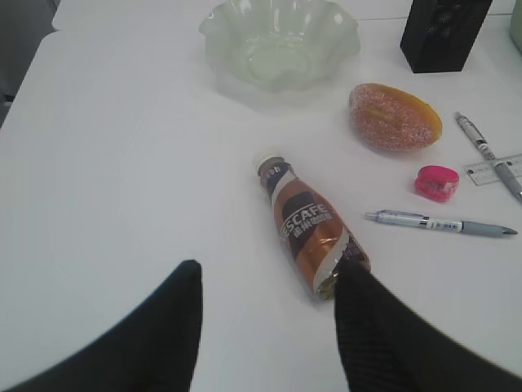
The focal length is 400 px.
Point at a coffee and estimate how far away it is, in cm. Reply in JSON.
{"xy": [306, 228], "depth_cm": 35.0}
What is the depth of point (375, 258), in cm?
39.3
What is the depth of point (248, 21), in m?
0.606
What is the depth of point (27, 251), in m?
0.397
